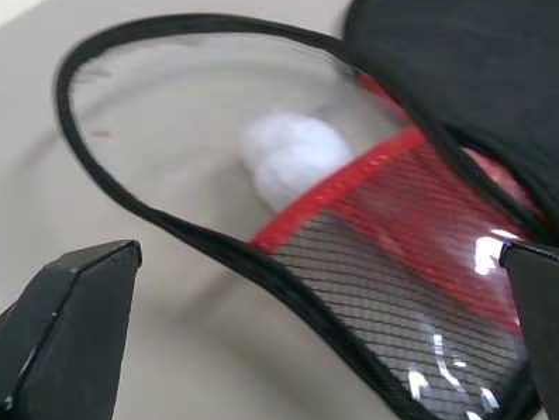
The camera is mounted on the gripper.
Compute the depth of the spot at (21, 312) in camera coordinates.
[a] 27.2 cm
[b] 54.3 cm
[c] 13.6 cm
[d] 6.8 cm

d

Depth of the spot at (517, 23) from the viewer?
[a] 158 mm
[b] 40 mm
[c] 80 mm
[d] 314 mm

d

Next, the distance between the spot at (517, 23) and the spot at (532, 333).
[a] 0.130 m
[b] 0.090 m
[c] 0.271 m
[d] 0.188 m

c

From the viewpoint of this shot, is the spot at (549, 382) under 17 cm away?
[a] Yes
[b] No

a

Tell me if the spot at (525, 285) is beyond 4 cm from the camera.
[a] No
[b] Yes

b

